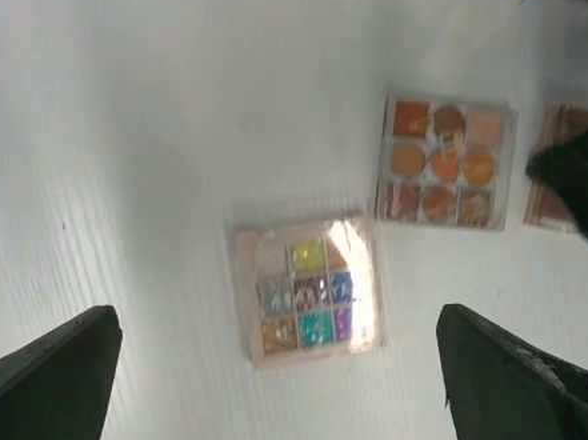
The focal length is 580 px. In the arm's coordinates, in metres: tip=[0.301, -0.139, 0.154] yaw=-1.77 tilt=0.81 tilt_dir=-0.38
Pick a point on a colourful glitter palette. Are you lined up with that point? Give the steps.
Colourful glitter palette: pixel (308, 290)
Spot straight below the gripper: (225, 254)
Offset right in the image ≈ 0.042 m
Offset up in the image ≈ -0.020 m
Image right, in the arm's axes = (cos(yaw), sin(yaw)) = (cos(-1.77), sin(-1.77)) = (-0.198, -0.980)
Image up, in the arm's axes = (-sin(yaw), cos(yaw)) = (0.980, -0.198)
Move = offset right * image right + offset up * image up = 0.042 * (-0.198, -0.980) + (-0.020) * (0.980, -0.198) = (-0.028, -0.037) m
New position = tip + move = (0.301, -0.139) + (-0.028, -0.037) = (0.273, -0.176) m
Length of the move = sqrt((-0.028)^2 + (-0.037)^2) = 0.046 m
Lined up (within 0.02 m)? 0.046 >= 0.02, so no
